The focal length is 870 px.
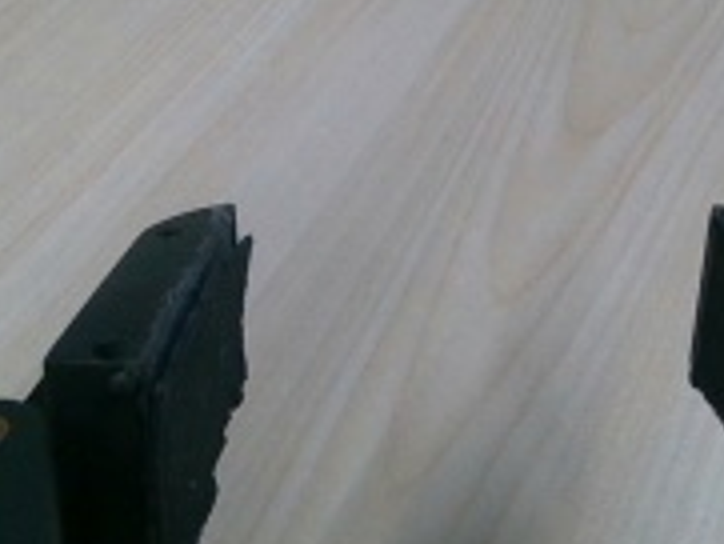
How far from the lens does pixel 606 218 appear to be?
17.0cm

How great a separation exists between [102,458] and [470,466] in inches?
3.29

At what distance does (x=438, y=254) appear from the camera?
165mm

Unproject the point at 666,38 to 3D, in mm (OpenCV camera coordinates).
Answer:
(71, -55, 197)

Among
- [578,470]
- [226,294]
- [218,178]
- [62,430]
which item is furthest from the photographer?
[218,178]

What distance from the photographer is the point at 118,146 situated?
0.175m

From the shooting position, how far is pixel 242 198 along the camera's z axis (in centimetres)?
17.0

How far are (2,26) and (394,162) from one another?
93 mm

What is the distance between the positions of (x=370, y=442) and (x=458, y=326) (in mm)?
27

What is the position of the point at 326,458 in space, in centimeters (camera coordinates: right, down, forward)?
(-0.6, 3.0, 14.4)

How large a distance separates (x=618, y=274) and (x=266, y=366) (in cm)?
6.8

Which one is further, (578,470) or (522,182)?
(522,182)

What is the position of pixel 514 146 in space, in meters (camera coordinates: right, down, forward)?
(0.032, -0.026, 0.179)

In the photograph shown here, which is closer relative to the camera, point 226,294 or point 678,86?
point 226,294

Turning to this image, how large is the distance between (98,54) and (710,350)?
0.144 m

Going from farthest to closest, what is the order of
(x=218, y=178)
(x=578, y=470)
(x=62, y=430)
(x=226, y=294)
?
(x=218, y=178) > (x=578, y=470) > (x=226, y=294) > (x=62, y=430)

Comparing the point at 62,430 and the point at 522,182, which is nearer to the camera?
the point at 62,430

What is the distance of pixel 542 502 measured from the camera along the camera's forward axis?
0.141 m

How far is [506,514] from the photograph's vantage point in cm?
14.0

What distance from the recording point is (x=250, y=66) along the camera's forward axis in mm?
188

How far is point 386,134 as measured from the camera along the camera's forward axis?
0.179 m

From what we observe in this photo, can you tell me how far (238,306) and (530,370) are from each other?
0.224ft

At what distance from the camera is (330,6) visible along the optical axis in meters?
0.198
